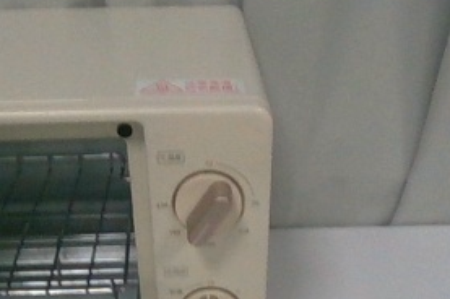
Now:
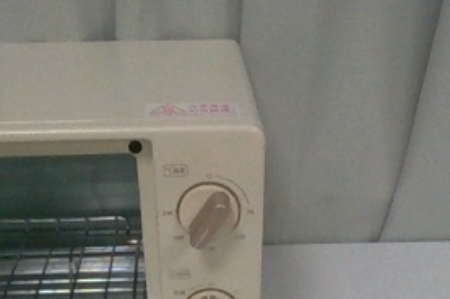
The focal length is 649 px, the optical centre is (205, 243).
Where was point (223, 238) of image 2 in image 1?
[225, 232]
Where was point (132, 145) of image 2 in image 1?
[121, 128]
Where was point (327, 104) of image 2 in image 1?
[337, 78]
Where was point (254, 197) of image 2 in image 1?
[259, 186]
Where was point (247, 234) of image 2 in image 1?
[252, 228]
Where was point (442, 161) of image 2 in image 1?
out of view
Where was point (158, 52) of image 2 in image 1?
[152, 20]
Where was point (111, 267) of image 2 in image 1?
[102, 256]
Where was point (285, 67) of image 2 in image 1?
[292, 37]
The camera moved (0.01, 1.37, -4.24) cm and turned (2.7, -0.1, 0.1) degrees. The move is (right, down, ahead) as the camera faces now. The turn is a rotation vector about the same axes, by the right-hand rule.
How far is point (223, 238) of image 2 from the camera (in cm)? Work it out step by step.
Same point in image 1: (225, 232)
Lens distortion: small
Corrected for the turn = (225, 232) rotated by (-2.7, 0.1, -0.1) degrees = (226, 263)
Disparity in y = 263 - 238 = 25 px
Pixels from centre = 263 - 243 = 20 px
Depth = (focal length · move down - pixels from centre · move ahead) / disparity = (649 · 1.37 - 20 · (-4.24)) / 25 = (889.13 - (-84.8)) / 25 = 973.93 / 25 = 39.0 cm
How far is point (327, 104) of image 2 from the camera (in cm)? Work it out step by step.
Same point in image 1: (337, 78)
Lens distortion: small
Corrected for the turn = (337, 78) rotated by (-2.7, 0.1, -0.1) degrees = (336, 110)
Disparity in x = 336 - 327 = 9 px, too small to triangulate
Estimated depth ≈ 56.2 cm
